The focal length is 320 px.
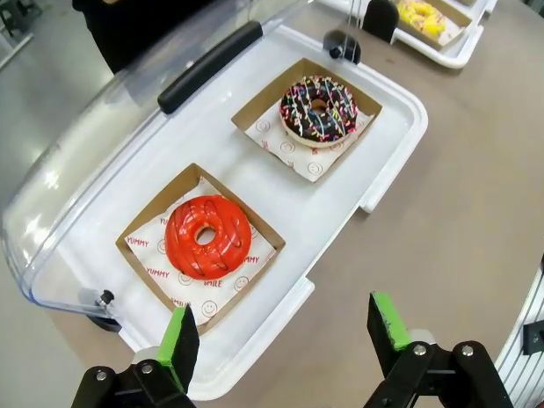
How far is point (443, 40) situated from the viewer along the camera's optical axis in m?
0.448

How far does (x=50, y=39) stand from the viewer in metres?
1.939

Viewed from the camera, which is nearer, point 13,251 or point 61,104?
point 13,251

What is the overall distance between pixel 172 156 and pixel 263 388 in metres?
0.298

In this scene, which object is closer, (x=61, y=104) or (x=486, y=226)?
(x=486, y=226)

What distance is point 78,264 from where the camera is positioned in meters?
0.338

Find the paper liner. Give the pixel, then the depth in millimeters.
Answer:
(160,250), 347 millimeters

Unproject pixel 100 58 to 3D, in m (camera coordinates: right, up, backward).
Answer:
(-1.153, 0.983, -1.771)

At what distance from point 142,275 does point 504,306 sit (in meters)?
0.439

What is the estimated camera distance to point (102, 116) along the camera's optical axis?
0.210 meters

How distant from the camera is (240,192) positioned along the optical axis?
370 millimetres

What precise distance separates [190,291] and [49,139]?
1.834m

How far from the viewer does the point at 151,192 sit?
14.73 inches

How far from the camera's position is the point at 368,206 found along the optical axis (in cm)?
33.5

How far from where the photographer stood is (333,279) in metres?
0.338

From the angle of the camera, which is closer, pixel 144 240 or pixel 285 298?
pixel 285 298

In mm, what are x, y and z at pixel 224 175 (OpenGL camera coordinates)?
(-57, 34, -378)

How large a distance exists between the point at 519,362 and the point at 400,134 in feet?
1.581
